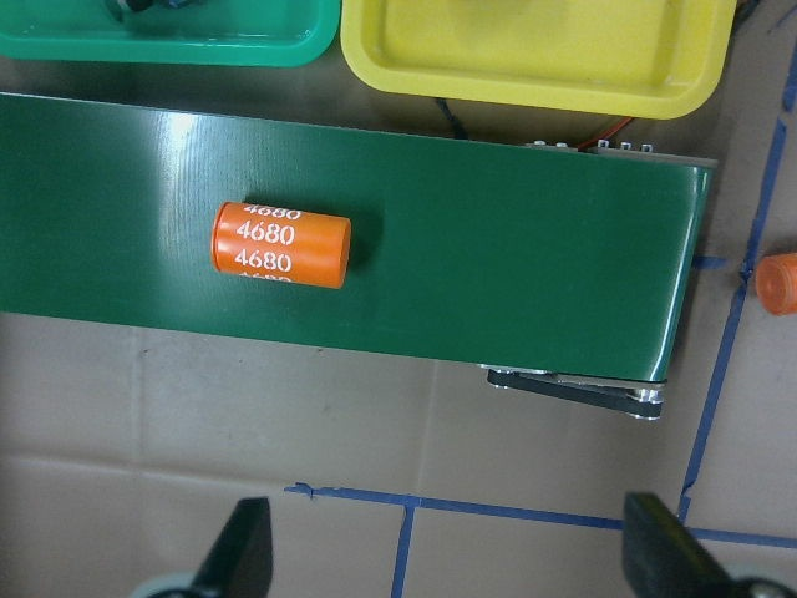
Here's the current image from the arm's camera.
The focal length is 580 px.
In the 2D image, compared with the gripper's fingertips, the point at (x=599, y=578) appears lower.
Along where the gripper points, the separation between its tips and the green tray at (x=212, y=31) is 11.2 inches.
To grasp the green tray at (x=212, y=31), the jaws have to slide left.
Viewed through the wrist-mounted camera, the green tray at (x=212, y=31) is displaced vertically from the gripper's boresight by 9.0 inches up.
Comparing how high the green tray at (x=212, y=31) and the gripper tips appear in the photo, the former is higher.
